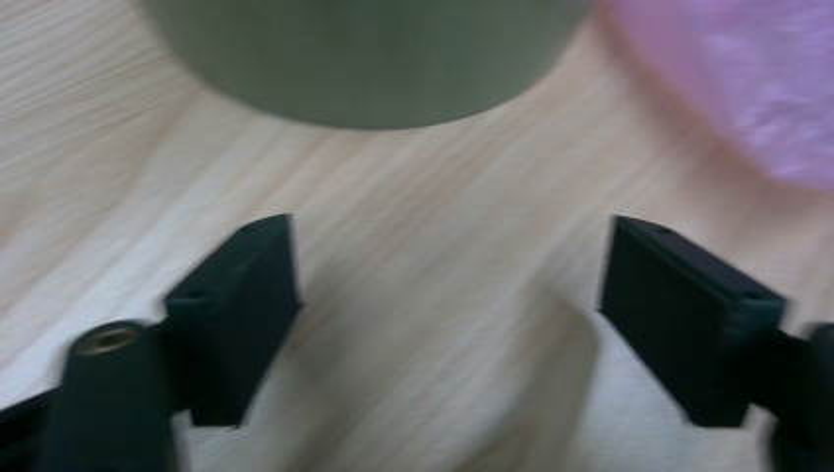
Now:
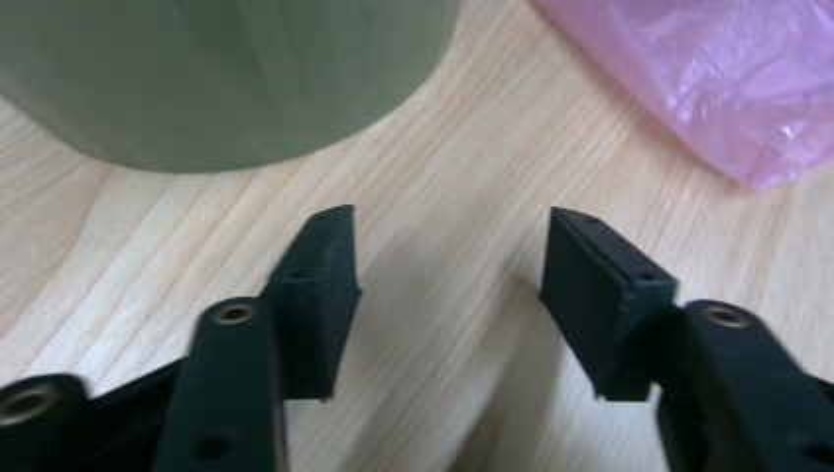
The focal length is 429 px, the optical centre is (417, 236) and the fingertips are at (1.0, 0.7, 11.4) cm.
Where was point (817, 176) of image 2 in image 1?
out of view
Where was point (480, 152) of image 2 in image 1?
[541, 161]
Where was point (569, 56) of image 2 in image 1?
[636, 87]
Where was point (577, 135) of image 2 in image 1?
[642, 160]
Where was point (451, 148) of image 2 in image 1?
[512, 153]
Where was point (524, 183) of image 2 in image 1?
[582, 199]
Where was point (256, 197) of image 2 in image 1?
[315, 169]
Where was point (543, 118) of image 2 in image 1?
[610, 137]
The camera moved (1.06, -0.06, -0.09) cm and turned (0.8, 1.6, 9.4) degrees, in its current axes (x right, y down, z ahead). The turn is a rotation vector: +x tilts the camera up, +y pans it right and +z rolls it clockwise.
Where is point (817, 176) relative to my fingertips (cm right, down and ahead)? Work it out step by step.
Match in image 1: out of view, so can't triangulate
Depth by eye ~ 12.8 cm
Right of the camera ~ 12.1 cm
Down from the camera ~ -1.8 cm
Offset = (right, down, depth) - fingertips = (12.1, -1.8, 12.8) - (1.0, 0.7, 11.4) = (11.1, -2.5, 1.4) cm
Is that point where the fingertips would close? no
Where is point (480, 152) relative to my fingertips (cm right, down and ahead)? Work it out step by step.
Match in image 1: (541, 161)
Lens distortion: small
Without the rotation = (541, 161) rotated by (-0.8, -1.6, -9.4) degrees = (515, 150)
Shift in x = 515 - 480 = 35 px
Pixels from centre = 515 - 417 = 98 px
Depth = (focal length * move right - pixels from centre * move ahead) / shift = (429 * 1.06 - 98 * (-0.09)) / 35 = (454.74 - (-8.82)) / 35 = 463.56 / 35 = 13.2 cm
Right of the camera = (x - centre x) * depth / focal length = (480 - 417) * 13.2 / 429 = 1.9 cm
Down from the camera = (y - centre y) * depth / focal length = (152 - 236) * 13.2 / 429 = -2.6 cm
Offset = (right, down, depth) - fingertips = (1.9, -2.6, 13.2) - (1.0, 0.7, 11.4) = (0.9, -3.3, 1.8) cm
Is that point where the fingertips would close? no
